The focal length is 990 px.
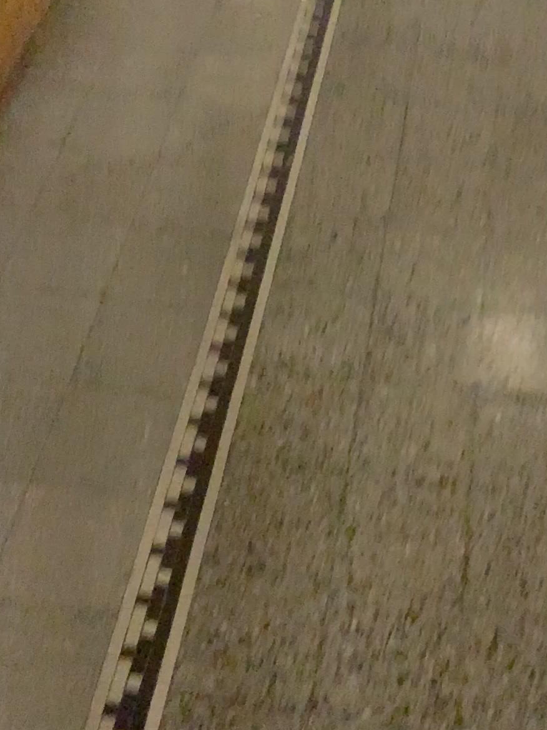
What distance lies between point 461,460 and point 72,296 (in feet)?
2.55

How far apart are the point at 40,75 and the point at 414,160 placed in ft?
2.90

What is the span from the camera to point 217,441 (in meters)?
1.66

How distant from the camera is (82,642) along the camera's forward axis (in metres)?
1.44

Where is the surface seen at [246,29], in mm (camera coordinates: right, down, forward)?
(-65, -808, 2402)

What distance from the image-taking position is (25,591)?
150 centimetres

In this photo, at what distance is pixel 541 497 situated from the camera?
1.58 meters

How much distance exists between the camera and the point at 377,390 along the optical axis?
1716 millimetres

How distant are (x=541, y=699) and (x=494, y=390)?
55cm

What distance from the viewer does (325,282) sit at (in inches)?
74.0

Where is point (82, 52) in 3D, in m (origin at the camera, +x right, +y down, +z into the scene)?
(-0.44, -0.73, 2.35)

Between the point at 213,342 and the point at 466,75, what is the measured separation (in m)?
0.97

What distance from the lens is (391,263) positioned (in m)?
1.91

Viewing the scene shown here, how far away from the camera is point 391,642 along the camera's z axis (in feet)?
4.69

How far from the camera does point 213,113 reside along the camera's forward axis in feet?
7.21

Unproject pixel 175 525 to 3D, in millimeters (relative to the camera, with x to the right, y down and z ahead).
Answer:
(-152, 252, 1561)

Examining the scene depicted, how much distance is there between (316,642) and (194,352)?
22.9 inches
